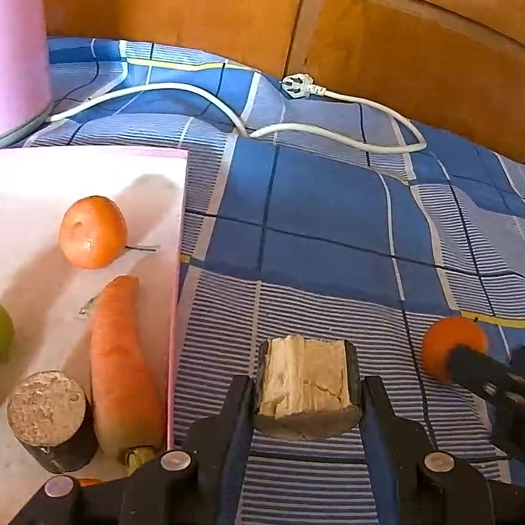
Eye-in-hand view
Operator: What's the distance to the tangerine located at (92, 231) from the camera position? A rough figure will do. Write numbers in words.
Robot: eighteen centimetres
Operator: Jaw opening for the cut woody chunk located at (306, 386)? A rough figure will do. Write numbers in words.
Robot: three centimetres
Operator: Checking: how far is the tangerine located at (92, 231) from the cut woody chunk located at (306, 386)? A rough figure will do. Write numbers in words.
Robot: fourteen centimetres
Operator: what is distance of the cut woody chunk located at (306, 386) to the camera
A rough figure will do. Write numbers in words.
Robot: eleven centimetres
